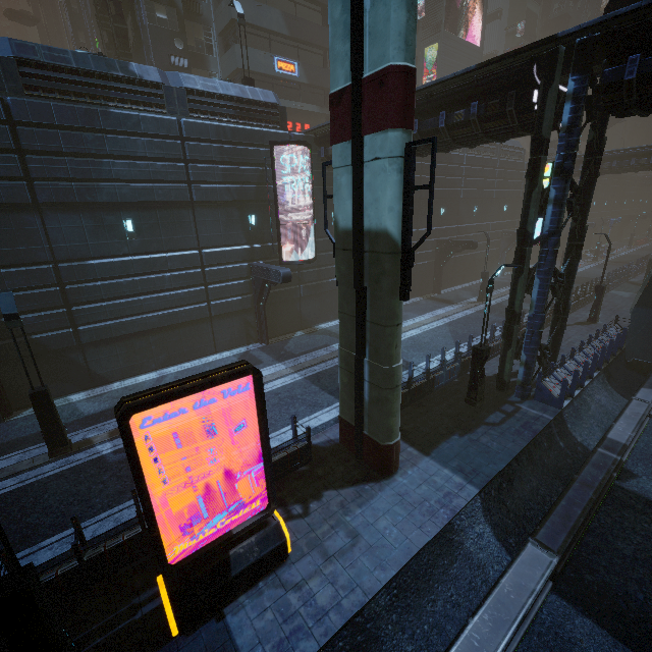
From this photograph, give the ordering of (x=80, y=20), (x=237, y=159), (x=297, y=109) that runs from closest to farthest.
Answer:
(x=237, y=159) → (x=297, y=109) → (x=80, y=20)

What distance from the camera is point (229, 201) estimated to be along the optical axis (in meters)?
17.3

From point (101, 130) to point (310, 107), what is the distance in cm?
2077

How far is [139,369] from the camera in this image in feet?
54.9

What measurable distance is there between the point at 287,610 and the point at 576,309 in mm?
26803

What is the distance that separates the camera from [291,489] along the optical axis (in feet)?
31.0

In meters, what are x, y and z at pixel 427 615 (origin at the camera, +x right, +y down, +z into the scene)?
(2.20, 6.30, 7.09)

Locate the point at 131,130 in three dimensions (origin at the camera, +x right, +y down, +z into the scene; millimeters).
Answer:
(-8386, -8430, 14086)

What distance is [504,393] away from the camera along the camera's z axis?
13836mm

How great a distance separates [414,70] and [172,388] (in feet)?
25.0

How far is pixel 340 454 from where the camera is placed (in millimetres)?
10727

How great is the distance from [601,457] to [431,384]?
586cm

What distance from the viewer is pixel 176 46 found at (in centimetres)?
2327

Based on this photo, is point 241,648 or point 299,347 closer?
point 241,648

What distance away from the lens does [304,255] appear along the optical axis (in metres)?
21.1

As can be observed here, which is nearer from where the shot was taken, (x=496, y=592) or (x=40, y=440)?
(x=496, y=592)

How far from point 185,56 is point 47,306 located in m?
21.4

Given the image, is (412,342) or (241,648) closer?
(241,648)

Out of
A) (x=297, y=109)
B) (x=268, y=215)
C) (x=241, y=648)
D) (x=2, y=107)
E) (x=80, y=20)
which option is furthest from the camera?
(x=80, y=20)

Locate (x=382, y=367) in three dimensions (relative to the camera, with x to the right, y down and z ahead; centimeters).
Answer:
(149, 109, 859)

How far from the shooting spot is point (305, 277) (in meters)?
21.4

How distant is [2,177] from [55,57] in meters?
5.18

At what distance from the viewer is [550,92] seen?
33.8 feet
